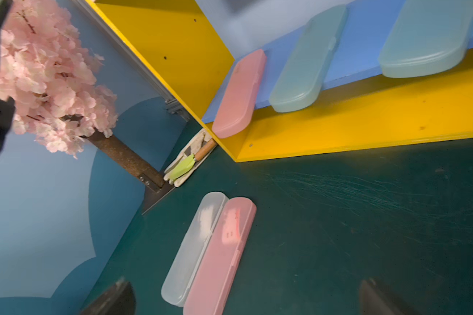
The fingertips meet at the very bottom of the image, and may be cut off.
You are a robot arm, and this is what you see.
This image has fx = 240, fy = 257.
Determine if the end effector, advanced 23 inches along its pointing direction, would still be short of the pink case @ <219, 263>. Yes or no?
no
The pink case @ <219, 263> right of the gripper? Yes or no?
no
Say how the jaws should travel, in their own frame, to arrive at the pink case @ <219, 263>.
left by 1.8 inches, down by 10.3 inches, forward by 9.9 inches
